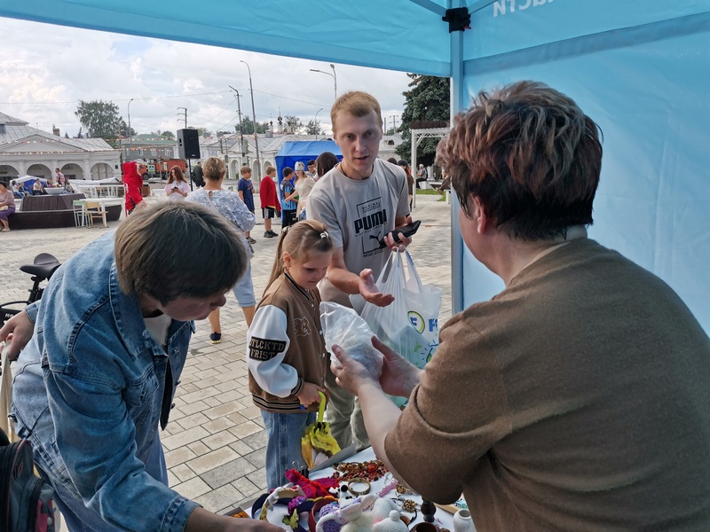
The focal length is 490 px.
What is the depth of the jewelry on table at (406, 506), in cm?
162.6
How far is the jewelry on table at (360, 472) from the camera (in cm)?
182.2
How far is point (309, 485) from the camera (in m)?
1.717
